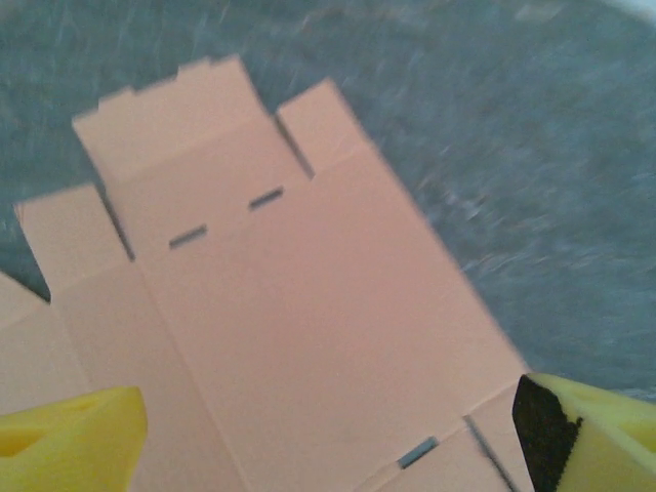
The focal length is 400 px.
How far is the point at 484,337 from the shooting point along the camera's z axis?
0.670 ft

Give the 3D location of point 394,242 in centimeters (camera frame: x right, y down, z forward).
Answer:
(3.8, -0.2, 21.7)

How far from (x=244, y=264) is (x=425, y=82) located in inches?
6.37

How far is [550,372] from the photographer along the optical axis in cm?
20.1

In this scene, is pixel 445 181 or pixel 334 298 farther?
pixel 445 181

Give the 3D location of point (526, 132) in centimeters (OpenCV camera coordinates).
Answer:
(12.6, -7.1, 24.8)

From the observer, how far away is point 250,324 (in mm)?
196

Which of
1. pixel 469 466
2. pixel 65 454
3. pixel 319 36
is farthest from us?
pixel 319 36

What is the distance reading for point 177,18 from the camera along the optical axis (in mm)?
254

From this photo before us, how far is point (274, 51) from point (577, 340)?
9.47 inches

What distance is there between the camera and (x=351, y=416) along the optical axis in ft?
0.613

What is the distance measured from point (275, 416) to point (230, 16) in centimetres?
24.1

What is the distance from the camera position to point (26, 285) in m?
0.194

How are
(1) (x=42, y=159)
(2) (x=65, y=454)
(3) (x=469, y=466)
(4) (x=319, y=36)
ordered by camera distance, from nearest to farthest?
(2) (x=65, y=454), (3) (x=469, y=466), (1) (x=42, y=159), (4) (x=319, y=36)

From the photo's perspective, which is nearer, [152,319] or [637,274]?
[152,319]

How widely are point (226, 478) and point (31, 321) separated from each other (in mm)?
117

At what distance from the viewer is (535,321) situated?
0.209m

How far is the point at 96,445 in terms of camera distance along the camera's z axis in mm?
80

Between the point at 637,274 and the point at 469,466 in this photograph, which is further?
the point at 637,274

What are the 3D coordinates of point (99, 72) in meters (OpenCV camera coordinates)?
(-0.132, -0.103, 0.236)

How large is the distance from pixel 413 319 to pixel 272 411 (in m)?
0.082

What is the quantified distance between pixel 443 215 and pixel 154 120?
172 mm

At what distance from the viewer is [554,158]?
24.4 cm
